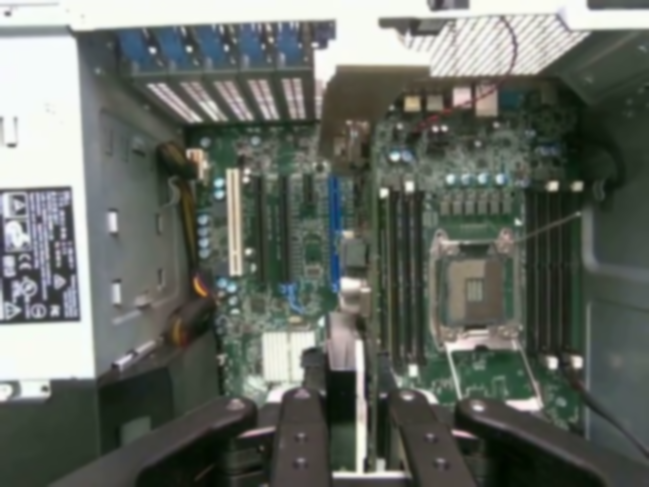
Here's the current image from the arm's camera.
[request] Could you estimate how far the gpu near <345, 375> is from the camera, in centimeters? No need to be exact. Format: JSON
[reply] {"result_cm": 12}
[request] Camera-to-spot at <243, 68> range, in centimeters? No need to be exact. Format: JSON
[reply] {"result_cm": 22}
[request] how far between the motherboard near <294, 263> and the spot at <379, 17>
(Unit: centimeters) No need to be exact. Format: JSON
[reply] {"result_cm": 20}
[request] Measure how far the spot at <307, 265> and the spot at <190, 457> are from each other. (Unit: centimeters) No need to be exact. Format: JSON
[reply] {"result_cm": 25}
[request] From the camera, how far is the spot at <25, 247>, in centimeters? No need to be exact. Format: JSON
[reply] {"result_cm": 19}
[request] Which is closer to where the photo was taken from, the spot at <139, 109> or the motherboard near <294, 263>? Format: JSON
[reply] {"result": "spot at <139, 109>"}
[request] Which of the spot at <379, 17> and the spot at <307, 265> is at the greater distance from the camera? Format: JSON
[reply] {"result": "spot at <307, 265>"}
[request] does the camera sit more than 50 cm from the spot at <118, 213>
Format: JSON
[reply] {"result": false}
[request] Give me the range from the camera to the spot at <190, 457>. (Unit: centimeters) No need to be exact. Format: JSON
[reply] {"result_cm": 9}
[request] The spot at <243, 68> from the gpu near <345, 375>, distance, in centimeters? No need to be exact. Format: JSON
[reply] {"result_cm": 18}
